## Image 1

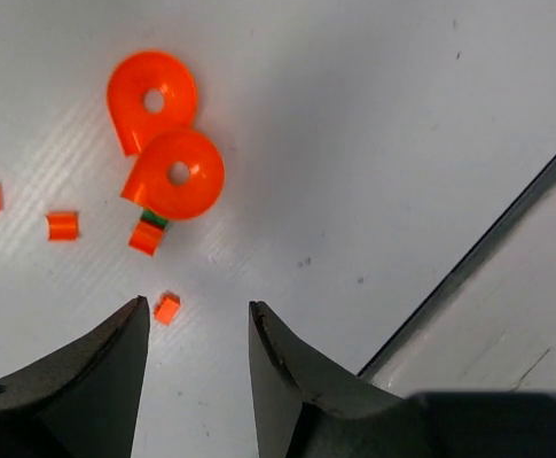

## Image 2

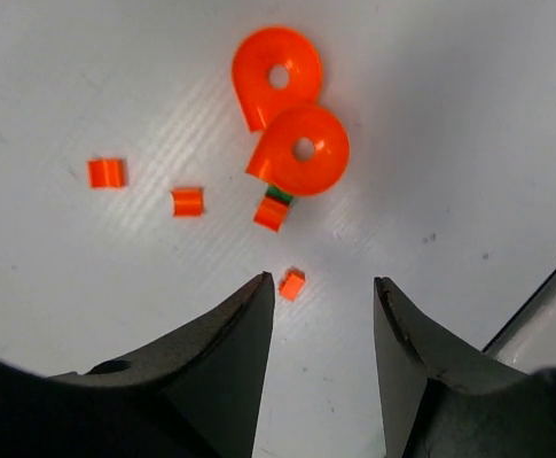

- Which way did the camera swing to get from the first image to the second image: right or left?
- Left.
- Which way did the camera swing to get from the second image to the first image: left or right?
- Right.
